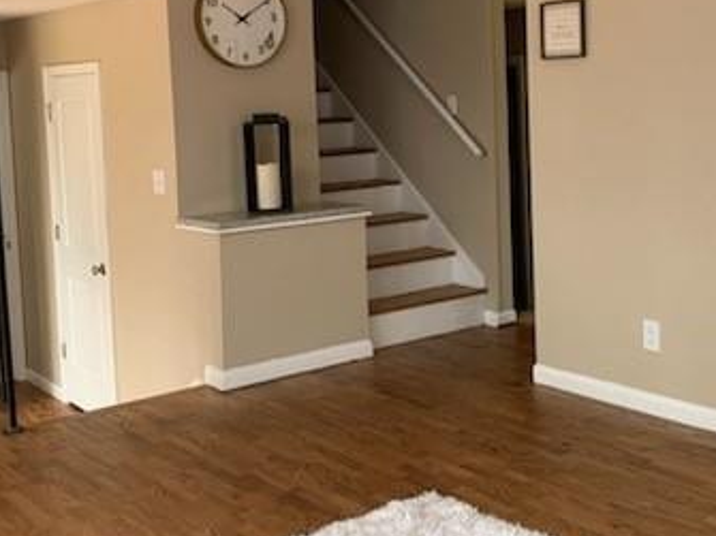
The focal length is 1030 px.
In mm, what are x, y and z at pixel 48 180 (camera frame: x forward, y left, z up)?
(6658, 1941, 560)

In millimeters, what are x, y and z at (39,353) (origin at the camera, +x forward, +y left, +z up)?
(7306, 2153, -567)

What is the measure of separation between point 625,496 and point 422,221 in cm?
300

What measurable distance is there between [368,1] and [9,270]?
3.07 metres

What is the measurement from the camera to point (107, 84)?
5.68 meters

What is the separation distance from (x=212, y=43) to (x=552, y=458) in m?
2.63

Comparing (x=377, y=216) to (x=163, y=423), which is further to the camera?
(x=377, y=216)

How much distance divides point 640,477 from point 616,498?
0.20 metres

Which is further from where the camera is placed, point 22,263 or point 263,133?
point 22,263

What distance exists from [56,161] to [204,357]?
2.03 m

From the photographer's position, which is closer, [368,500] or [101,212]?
[368,500]

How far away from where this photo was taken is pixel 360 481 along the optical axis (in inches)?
150

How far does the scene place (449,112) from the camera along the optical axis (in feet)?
19.5

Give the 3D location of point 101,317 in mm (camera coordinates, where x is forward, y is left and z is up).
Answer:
(6214, 1486, -276)

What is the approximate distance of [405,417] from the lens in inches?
176

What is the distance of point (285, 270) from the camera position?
5121 mm

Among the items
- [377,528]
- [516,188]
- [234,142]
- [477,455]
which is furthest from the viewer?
[516,188]

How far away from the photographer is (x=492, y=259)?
19.4 ft

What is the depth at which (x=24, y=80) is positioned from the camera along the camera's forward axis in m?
6.79

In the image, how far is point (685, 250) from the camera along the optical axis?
158 inches

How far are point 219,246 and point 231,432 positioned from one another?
92 cm

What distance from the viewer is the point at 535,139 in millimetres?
4619

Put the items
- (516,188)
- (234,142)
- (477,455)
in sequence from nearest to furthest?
(477,455) < (234,142) < (516,188)
